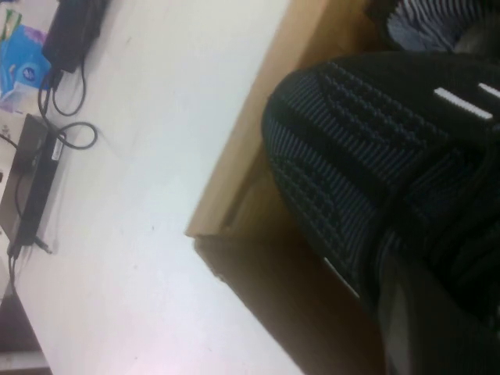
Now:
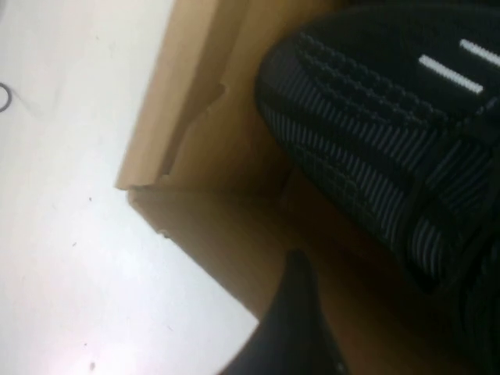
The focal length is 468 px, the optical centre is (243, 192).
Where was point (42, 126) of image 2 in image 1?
[120, 163]
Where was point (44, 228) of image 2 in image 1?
[112, 251]
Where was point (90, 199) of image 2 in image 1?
[152, 228]
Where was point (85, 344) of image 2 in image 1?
[135, 359]
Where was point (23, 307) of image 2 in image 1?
[86, 321]
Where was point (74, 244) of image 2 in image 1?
[136, 267]
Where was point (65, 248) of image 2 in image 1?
[127, 271]
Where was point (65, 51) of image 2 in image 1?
[146, 101]
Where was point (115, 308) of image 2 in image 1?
[164, 329]
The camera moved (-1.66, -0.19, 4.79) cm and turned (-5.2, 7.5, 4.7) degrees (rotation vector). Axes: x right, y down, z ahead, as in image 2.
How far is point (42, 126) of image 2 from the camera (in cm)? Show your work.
In image 1: (120, 163)
Lens distortion: small
Corrected for the turn = (120, 163) rotated by (5.2, -7.5, -4.7) degrees = (46, 131)
Parallax in y = 131 − 126 = 5 px, too small to triangulate
Depth by eye ≈ 54.9 cm
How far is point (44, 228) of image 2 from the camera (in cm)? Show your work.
In image 1: (112, 251)
Lens distortion: small
Corrected for the turn = (112, 251) rotated by (5.2, -7.5, -4.7) degrees = (48, 223)
Parallax in y = 223 − 228 = -5 px, too small to triangulate
Depth by eye ≈ 53.2 cm
